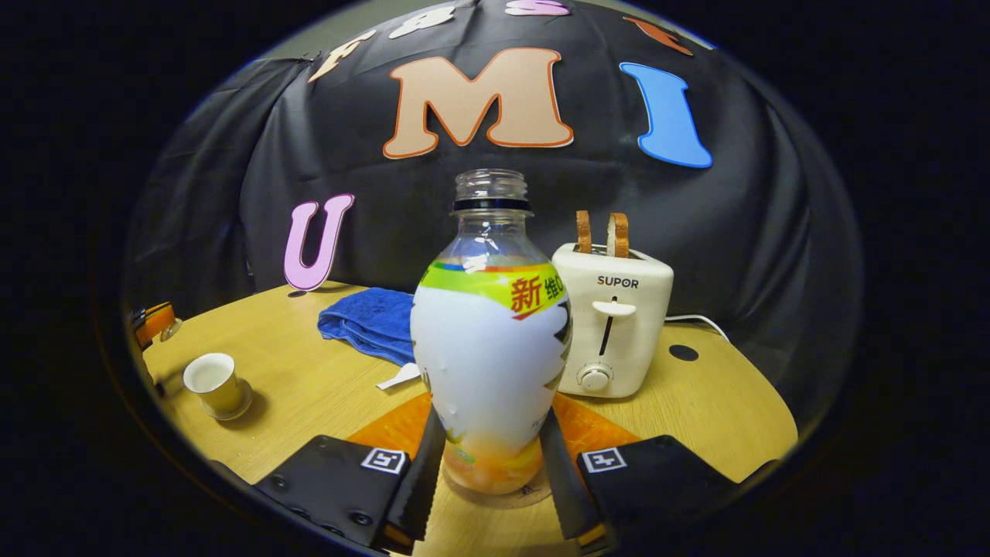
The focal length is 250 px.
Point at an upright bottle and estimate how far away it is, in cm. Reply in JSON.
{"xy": [490, 356], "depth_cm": 7.0}
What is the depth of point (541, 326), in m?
0.072
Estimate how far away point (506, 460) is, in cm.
9.5
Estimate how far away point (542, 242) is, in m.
0.444
